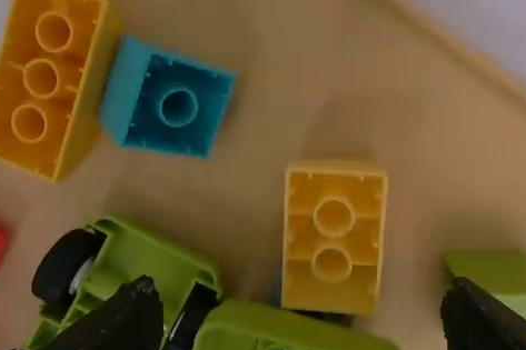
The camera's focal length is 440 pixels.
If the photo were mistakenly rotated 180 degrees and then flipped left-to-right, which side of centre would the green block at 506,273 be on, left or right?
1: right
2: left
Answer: 1
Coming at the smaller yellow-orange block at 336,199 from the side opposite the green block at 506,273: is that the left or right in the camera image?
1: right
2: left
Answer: 2
